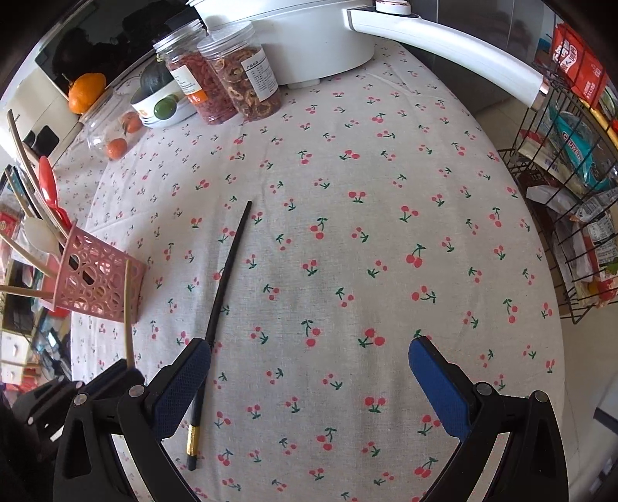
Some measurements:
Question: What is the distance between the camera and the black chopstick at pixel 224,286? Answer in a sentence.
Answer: It's 17.8 centimetres away.

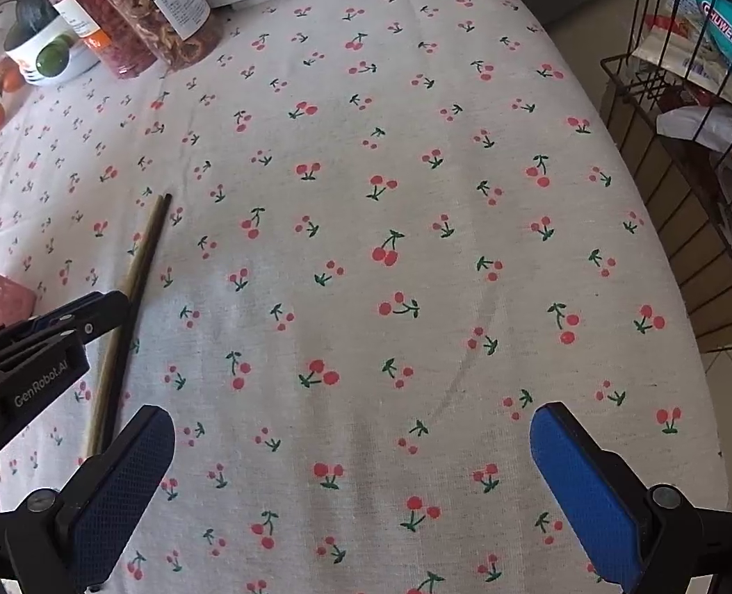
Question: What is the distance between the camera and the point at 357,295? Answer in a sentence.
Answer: It's 19.4 centimetres away.

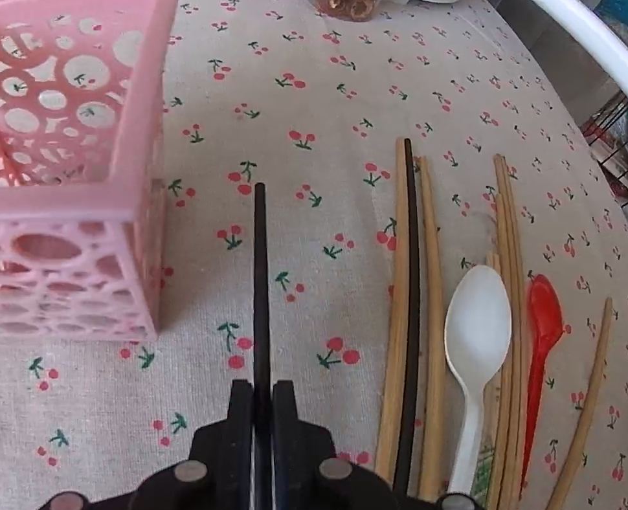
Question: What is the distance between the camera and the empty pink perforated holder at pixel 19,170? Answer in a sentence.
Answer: It's 12.8 centimetres away.

